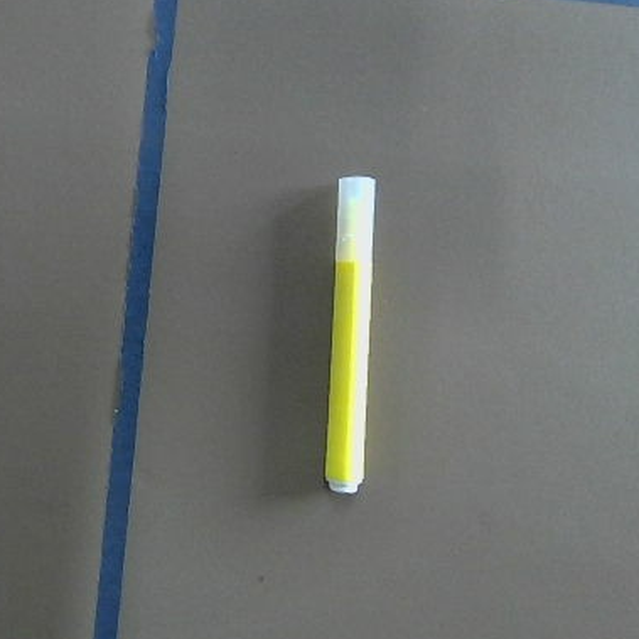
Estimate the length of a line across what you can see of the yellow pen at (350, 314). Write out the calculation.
Actual size ≈ 13.4 cm
Opposite edges: (343, 493), (357, 178)
Size in pixels = √((357 − 343)² + (493 − 178)²) = 315 px
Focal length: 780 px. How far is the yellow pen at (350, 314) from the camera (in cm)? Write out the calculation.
Distance = focal length × actual size / size in pixels = 780 × 13.4 / 315 = 33.2 cm
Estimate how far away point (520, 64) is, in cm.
34.2
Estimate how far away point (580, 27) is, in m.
0.34
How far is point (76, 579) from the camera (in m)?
0.34
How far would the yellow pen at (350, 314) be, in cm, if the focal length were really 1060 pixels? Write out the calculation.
Distance = focal length × actual size / size in pixels = 1060 × 13.4 / 315 = 45.1 cm
